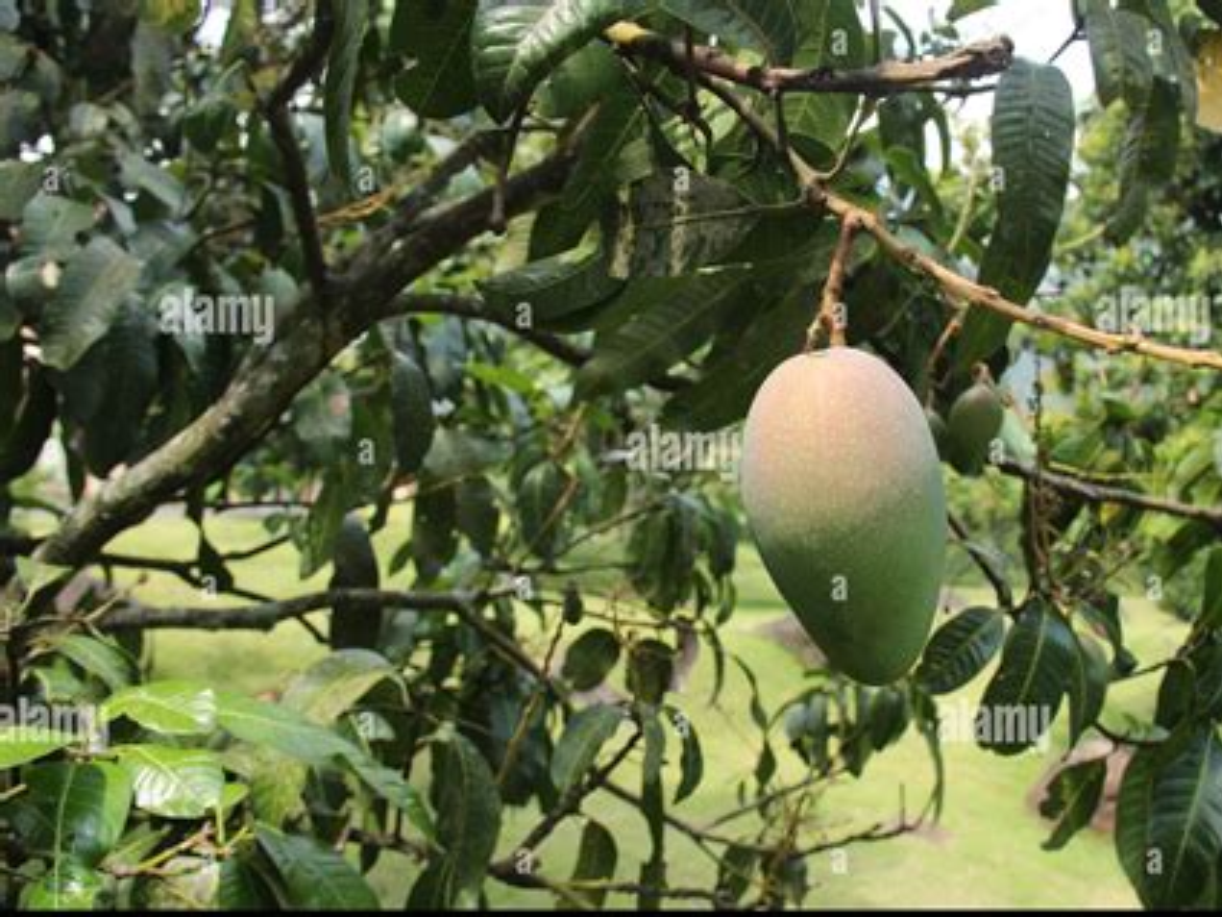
Out of the green leaf located at [1021, 194] and pixel [67, 289], which is closer in? Use a full sentence. -> Of the green leaf located at [1021, 194] and pixel [67, 289], nearest the camera position is the green leaf located at [1021, 194].
Tell me how far into the scene the mango located at [848, 508] sits, measured from the camera. Answer in cm. Roughly is fine. Use a full sentence. -> The estimated depth of the mango located at [848, 508] from the camera is 90 cm.
i need the depth for pixel [1033, 119]
Answer in cm. Roughly is fine. Use a full sentence. -> From the lens, pixel [1033, 119] is about 94 cm away.
How far from the camera would you say pixel [880, 560] is? Answer in cm. Roughly is fine. Use a full sentence. -> From the lens, pixel [880, 560] is about 90 cm away.
Tell me how far into the scene pixel [903, 609] sits, measured from the camera. Answer in cm. Roughly is fine. Use a full sentence. -> The camera is separated from pixel [903, 609] by 92 cm.
